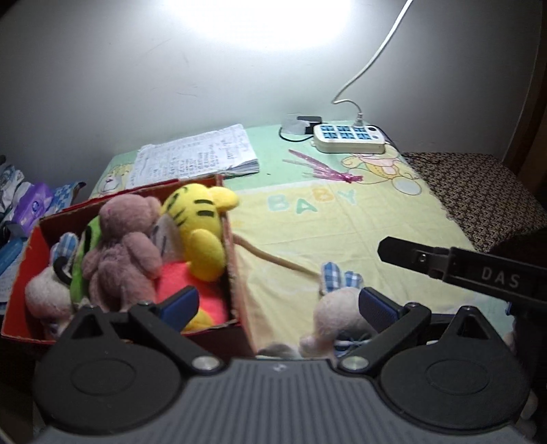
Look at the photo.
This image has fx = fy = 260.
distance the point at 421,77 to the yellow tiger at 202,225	792 mm
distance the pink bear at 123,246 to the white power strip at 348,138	503 mm
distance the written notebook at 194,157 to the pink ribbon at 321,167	274 mm
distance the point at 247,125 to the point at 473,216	703 mm
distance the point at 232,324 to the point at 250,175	378 mm
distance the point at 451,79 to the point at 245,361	968 mm
